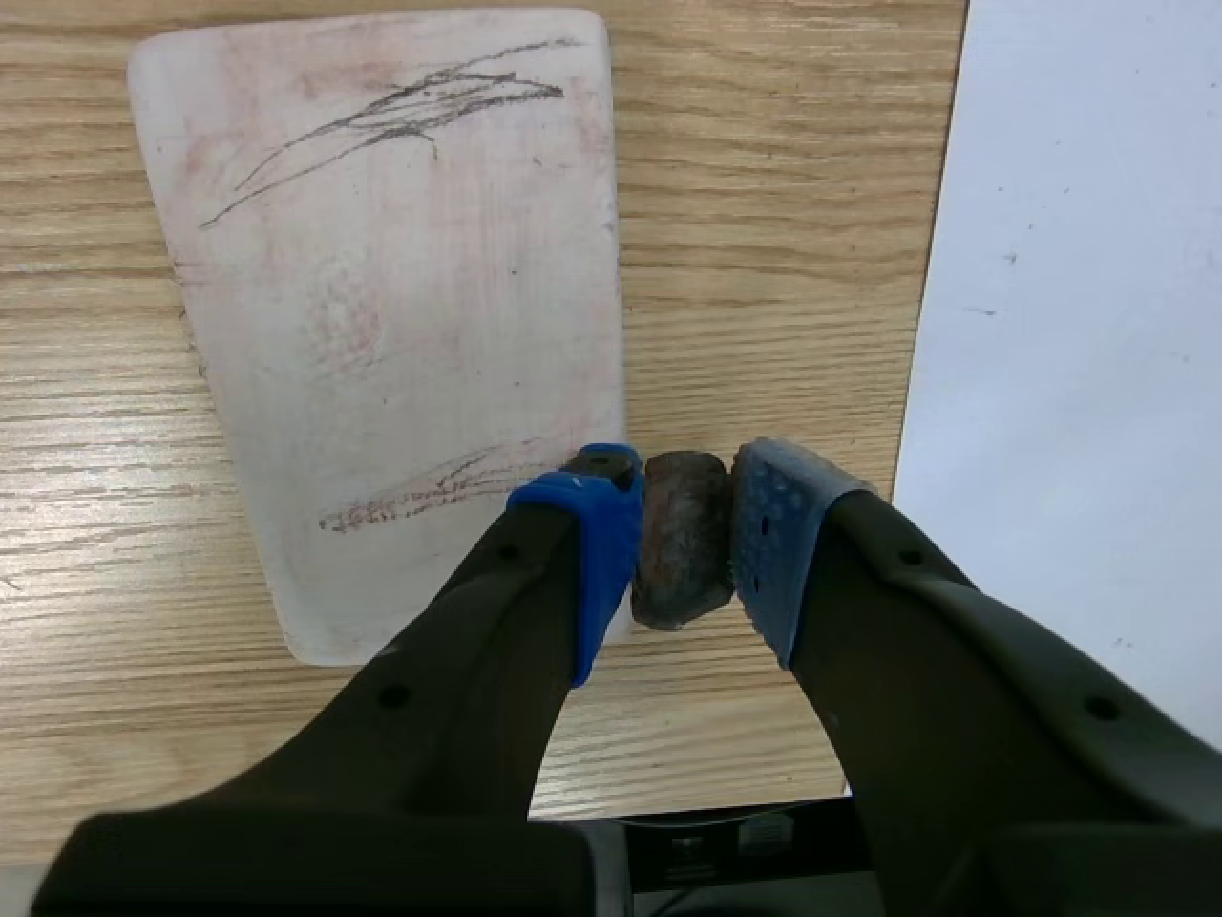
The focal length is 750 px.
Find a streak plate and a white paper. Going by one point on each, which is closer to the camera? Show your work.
Streak plate: at (384, 287), depth ≈ 9.8 cm
White paper: at (1070, 344), depth ≈ 12.3 cm
Compare the depths: 9.8 < 12.3
Answer: streak plate
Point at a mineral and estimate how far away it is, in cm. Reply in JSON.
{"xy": [678, 562], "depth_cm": 13.1}
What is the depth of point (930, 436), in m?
0.129
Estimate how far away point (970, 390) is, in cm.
12.6
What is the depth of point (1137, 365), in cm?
12.5
